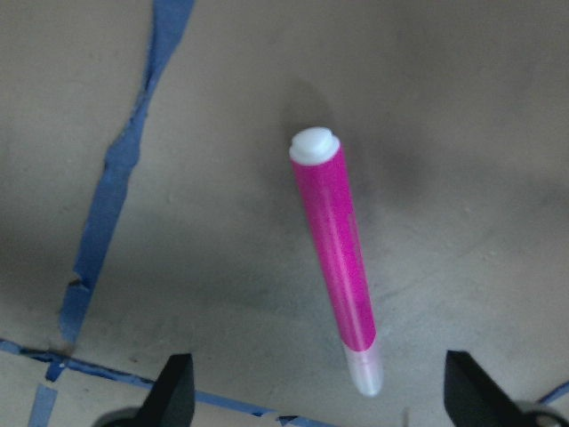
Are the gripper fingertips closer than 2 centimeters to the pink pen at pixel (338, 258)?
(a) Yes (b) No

b

